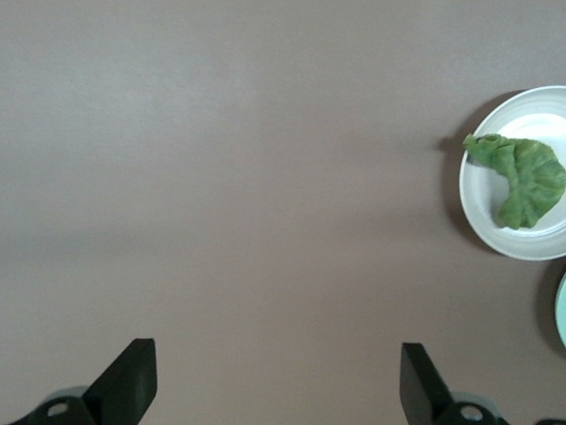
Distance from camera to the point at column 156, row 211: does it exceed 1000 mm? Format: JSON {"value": false}
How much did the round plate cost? The photo can't show what the plate cost, so I can't tell.
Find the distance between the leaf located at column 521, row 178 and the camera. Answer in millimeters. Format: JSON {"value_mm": 462}
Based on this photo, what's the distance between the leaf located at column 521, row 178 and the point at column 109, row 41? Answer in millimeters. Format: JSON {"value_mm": 490}
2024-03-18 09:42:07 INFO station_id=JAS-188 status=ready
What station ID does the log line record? The station ID recorded is JAS-188.
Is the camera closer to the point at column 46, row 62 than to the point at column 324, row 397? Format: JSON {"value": true}
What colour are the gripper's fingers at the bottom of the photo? Black
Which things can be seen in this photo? There is a white plate with a green leaf on it, the edge of a pale green round object, and two black gripper fingers over a plain greyish-beige surface.
